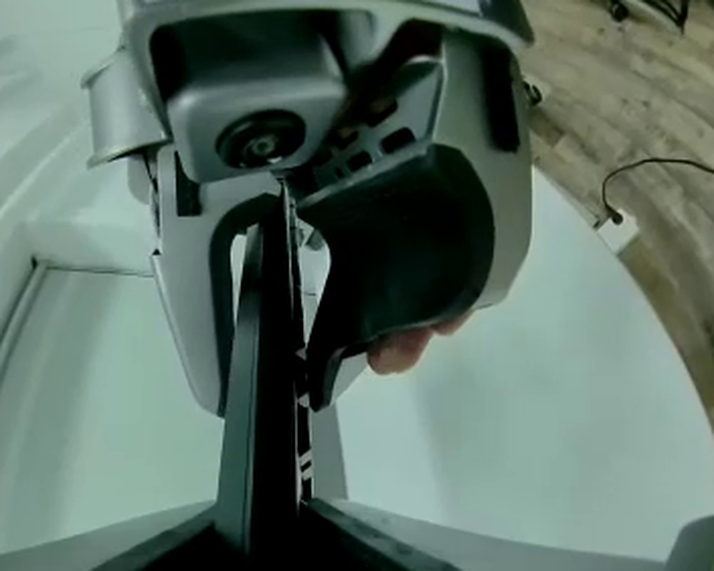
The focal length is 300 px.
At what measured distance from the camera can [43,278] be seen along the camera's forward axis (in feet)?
2.71

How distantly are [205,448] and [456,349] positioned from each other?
0.76 meters

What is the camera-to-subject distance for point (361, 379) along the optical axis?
0.64 metres

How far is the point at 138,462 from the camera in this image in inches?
24.12

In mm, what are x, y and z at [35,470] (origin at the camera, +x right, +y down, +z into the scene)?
(-874, 488, 432)

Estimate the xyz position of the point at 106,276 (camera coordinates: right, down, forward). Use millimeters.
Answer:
(-984, -84, 967)

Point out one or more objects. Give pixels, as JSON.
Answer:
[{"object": "keyboard", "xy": [270, 426]}]

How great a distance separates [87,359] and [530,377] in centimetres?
115.1

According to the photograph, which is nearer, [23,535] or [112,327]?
[23,535]

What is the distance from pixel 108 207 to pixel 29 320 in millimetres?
542

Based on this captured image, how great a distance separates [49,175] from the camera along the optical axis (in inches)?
37.60

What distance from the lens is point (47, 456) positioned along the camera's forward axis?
1.565 ft

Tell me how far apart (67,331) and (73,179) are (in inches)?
29.30

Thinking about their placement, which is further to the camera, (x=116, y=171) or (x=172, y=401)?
(x=116, y=171)

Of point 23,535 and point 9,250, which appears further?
point 9,250

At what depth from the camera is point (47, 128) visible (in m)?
1.06

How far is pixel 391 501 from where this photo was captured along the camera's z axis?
45.6cm

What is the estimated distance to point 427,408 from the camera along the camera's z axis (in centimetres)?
45.7
